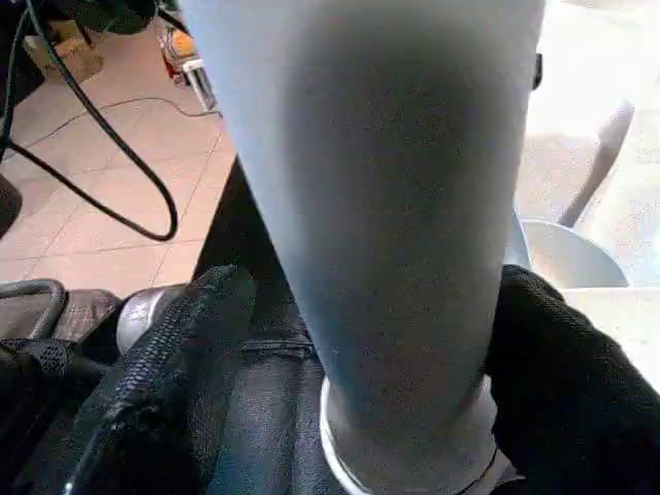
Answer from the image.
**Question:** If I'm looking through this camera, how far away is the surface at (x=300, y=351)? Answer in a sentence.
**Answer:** Measured from the camera, the surface at (x=300, y=351) is 10.4 inches away.

